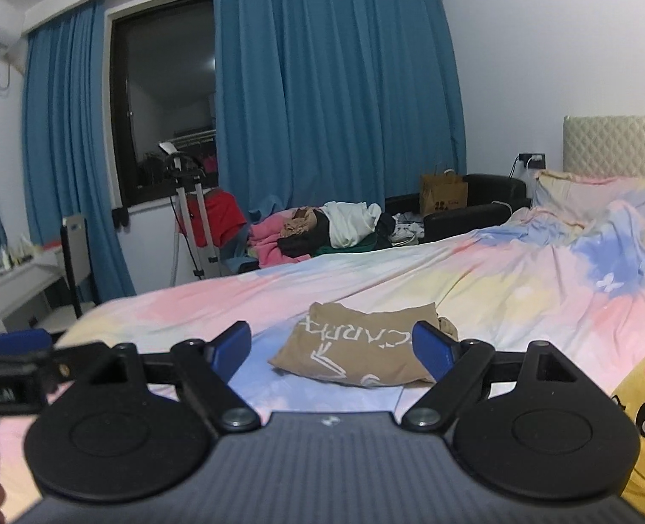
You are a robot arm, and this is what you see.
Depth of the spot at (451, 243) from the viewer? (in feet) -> 3.0
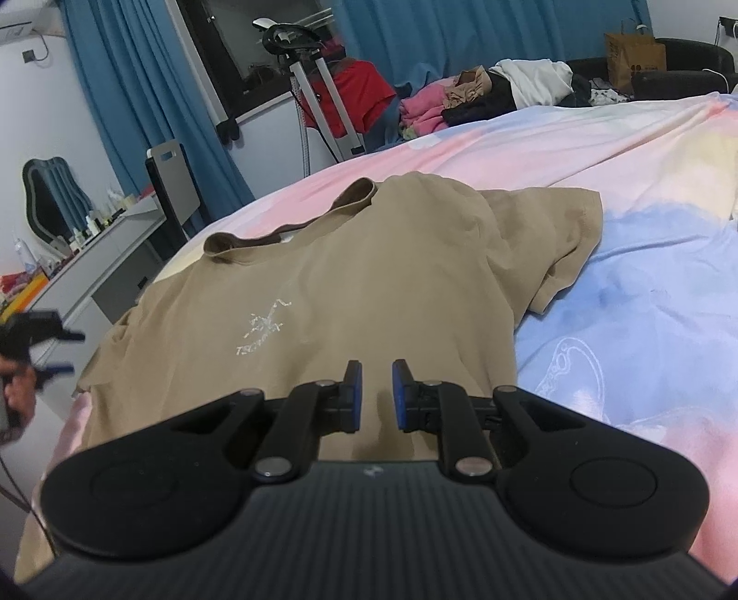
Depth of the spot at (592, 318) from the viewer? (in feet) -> 0.7
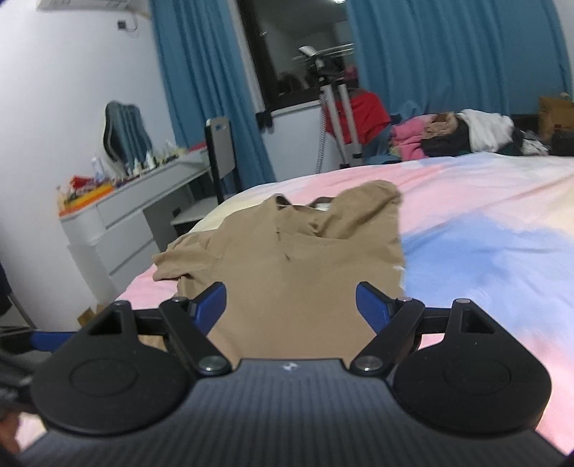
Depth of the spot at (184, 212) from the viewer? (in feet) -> 5.5
